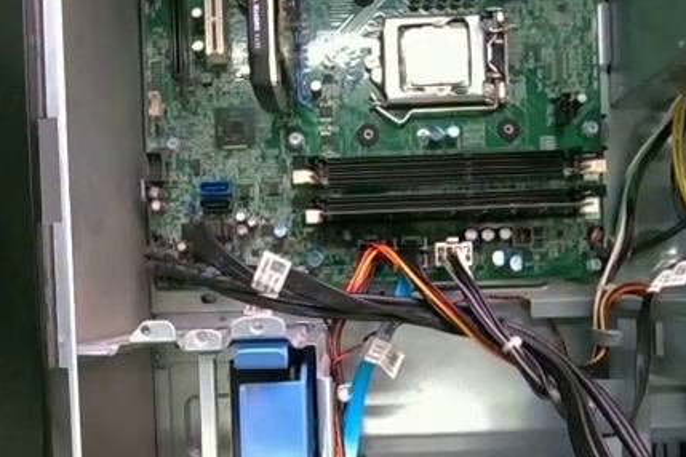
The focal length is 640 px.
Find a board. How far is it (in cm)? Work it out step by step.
Position in the image: (221, 152)
Endpoints: (147, 102), (600, 102)
Apparent size = 600 − 147 = 453 px
Real size ≈ 24.2 cm
Depth = focal length × real size / apparent size = 640 × 24.2 / 453 = 34.2 cm
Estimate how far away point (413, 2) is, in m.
0.336
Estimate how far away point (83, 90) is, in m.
0.262
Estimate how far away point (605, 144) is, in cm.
34.6
